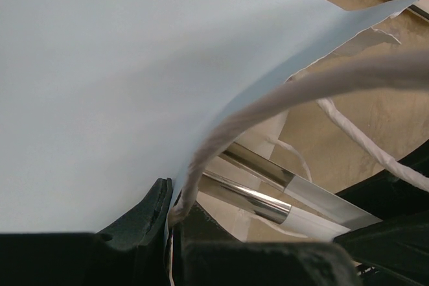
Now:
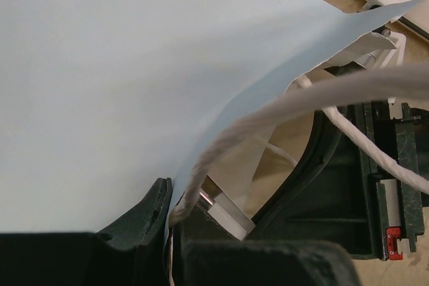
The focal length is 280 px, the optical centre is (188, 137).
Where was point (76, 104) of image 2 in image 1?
[55, 79]
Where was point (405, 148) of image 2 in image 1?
moved
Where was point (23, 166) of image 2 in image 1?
[9, 143]
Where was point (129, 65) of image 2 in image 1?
[104, 38]
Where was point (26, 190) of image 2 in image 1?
[14, 166]
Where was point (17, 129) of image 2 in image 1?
[0, 107]
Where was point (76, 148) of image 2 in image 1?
[60, 122]
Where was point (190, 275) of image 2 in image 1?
on the gripper
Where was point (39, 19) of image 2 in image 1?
out of view
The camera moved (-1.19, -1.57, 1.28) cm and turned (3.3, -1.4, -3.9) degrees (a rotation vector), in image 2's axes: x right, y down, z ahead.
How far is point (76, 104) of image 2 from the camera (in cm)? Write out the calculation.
Match in image 1: (55, 79)
Lens distortion: small
Corrected for the turn = (55, 79) rotated by (-3.3, 1.4, 3.9) degrees = (68, 88)
Parallax in y = 88 - 104 = -16 px
Pixels from centre = 88 - 137 = -49 px
Depth = (focal length * move down - pixels from centre * move ahead) / parallax = (280 * (-1.57) - (-49) * 1.28) / (-16) = (-439.6 - (-62.72)) / (-16) = -376.88 / (-16) = 23.6 cm
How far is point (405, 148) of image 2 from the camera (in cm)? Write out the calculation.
Match in image 1: it moved, so can't triangulate
Depth by eye ≈ 15.8 cm
